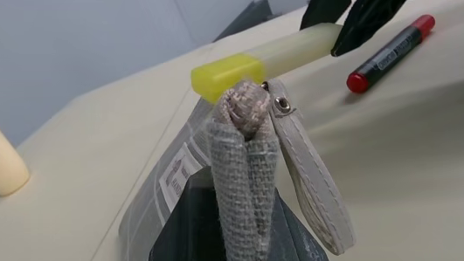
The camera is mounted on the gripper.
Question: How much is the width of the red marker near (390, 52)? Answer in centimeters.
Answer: 1.9 centimetres

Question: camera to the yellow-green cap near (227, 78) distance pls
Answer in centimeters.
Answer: 19.2 centimetres

